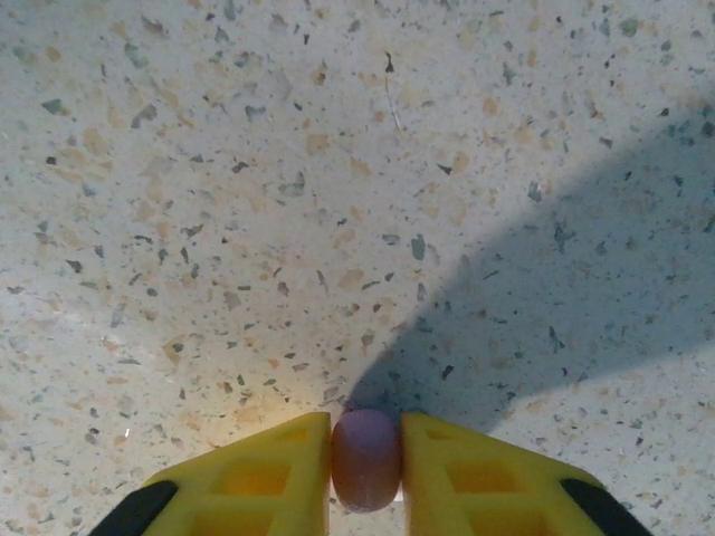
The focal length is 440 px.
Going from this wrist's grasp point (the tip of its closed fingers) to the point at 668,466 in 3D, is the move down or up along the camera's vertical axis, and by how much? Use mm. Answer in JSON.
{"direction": "down", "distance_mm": 18}

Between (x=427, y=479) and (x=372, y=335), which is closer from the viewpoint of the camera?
(x=427, y=479)

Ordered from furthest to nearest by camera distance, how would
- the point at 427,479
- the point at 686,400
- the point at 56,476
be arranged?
the point at 686,400 > the point at 56,476 > the point at 427,479

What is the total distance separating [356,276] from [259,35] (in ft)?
0.15

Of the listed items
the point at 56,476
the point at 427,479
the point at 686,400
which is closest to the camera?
the point at 427,479

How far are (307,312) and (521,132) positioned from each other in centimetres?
5.5

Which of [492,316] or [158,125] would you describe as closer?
[158,125]

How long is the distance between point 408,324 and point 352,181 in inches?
1.25

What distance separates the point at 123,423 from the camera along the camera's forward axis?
8.7cm

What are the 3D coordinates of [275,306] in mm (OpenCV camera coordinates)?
(-16, 7, 86)

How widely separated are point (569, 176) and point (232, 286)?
71 millimetres

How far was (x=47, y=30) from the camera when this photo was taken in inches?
2.65

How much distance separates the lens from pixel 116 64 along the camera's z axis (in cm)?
7.0

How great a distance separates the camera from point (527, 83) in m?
0.08

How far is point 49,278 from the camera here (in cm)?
7.7

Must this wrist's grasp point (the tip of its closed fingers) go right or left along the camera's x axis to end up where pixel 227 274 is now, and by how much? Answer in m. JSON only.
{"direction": "left", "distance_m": 0.026}

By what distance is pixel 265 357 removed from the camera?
88mm

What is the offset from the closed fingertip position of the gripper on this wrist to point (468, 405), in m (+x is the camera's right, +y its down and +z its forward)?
(0.024, -0.004, 0.007)

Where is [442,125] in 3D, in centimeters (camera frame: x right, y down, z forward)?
(1.6, -2.8, 8.2)

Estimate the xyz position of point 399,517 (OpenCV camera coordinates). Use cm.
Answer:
(1.0, 6.0, 10.6)

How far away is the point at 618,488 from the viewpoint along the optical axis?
0.381ft

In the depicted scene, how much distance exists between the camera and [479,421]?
0.10 meters

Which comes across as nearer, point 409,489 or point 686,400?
point 409,489

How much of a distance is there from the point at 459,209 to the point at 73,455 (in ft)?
0.30

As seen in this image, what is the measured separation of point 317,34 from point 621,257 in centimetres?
7.9

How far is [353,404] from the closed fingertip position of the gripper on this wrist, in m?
0.007

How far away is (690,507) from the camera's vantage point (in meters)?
0.12
